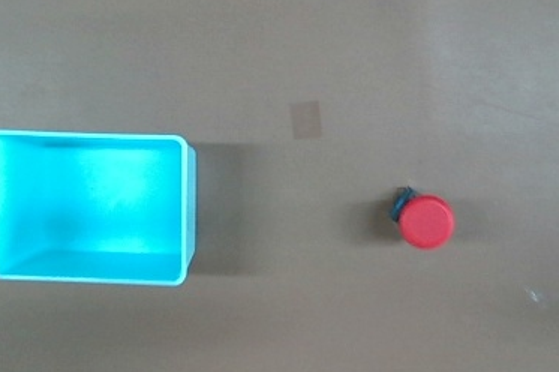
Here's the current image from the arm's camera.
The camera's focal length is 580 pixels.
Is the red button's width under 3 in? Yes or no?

yes

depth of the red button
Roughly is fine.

16 in

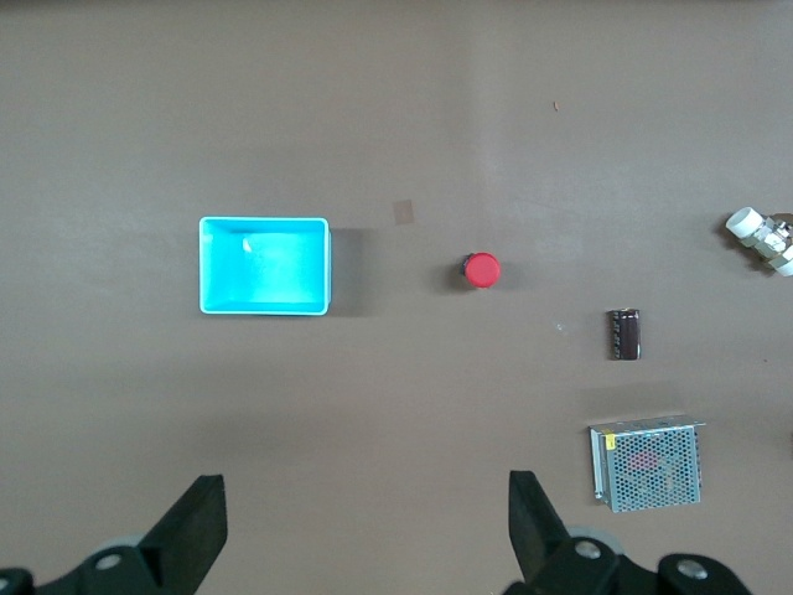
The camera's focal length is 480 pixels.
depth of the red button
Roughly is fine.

21 in

